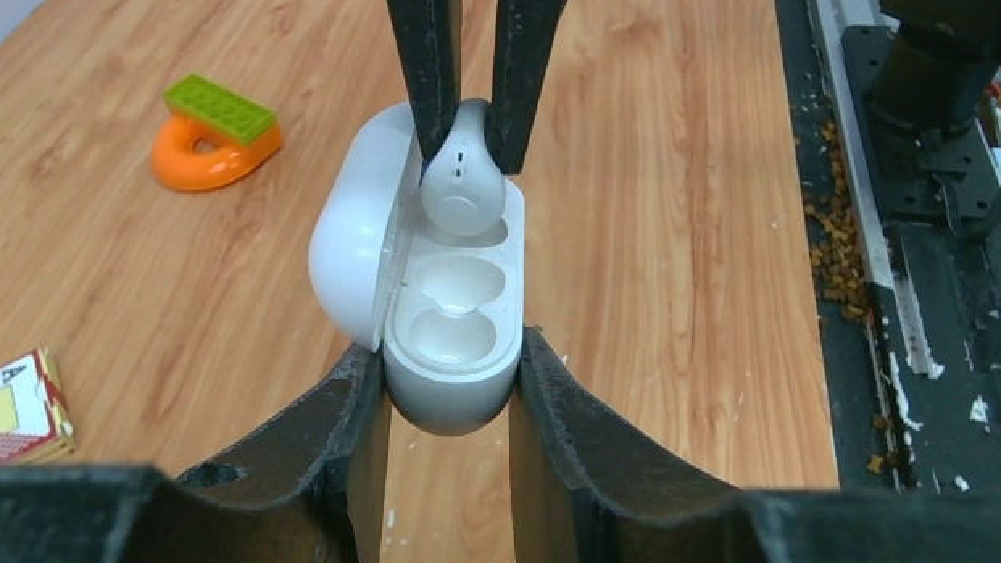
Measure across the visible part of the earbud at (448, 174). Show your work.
Real size ≈ 1.4 cm
Edge pixels: (421, 181), (493, 163)
Size in pixels = √((493 − 421)² + (181 − 163)²) = 74 px
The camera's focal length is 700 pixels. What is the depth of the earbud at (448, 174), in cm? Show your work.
Distance from the camera = focal length × real size / size in pixels = 700 × 1.4 / 74 = 13.2 cm
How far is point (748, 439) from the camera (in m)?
0.351
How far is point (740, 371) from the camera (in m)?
0.375
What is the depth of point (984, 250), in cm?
40.4
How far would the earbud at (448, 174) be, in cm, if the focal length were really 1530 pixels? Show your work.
Distance from the camera = focal length × real size / size in pixels = 1530 × 1.4 / 74 = 28.9 cm
